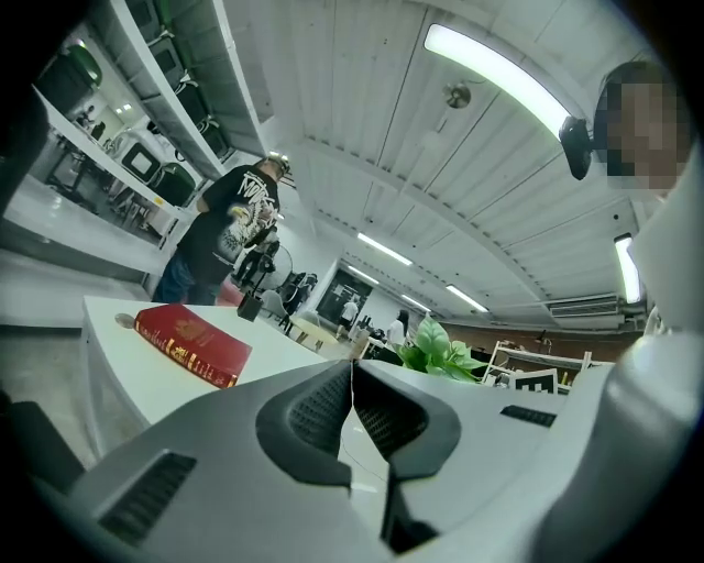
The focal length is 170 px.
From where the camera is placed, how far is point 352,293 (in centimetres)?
486.4

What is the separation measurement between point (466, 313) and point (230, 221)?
602.6cm

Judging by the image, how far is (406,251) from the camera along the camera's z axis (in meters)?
3.890

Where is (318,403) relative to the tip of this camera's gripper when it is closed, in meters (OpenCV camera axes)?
(-0.024, 0.009, -0.041)

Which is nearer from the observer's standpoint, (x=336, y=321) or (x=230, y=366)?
(x=230, y=366)

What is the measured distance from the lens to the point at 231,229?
796mm

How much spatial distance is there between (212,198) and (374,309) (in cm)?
465.1

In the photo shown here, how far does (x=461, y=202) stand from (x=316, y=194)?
296.0 cm

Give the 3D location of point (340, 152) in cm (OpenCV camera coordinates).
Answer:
(-15.9, -182.4, 210.4)

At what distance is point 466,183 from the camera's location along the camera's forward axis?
1.717 m

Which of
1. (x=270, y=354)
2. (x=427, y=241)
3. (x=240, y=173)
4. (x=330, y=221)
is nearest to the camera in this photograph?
(x=270, y=354)

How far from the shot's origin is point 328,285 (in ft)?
15.736

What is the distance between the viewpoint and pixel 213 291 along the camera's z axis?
90.3cm

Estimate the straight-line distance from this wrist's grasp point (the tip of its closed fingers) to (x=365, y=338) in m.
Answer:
4.147

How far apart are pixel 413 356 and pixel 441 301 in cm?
548.0

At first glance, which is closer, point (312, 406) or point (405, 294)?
point (312, 406)

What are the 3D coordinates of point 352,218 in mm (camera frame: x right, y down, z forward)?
(28, -1375, 3785)

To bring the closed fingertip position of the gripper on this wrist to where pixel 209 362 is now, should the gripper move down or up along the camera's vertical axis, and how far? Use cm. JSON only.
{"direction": "down", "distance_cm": 13.3}

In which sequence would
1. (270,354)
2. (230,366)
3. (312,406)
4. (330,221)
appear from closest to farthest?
(312,406)
(230,366)
(270,354)
(330,221)

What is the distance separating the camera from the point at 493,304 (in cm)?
375.5

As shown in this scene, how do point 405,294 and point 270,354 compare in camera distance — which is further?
point 405,294

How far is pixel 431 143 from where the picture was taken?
152.4 centimetres

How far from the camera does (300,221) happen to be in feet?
15.816

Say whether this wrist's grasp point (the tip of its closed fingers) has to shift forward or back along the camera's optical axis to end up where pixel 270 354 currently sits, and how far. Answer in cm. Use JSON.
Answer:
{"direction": "forward", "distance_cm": 47.4}

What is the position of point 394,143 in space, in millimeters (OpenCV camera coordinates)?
(542, -1683, 1736)

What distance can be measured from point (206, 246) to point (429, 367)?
1079 millimetres

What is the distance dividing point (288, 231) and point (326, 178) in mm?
2382
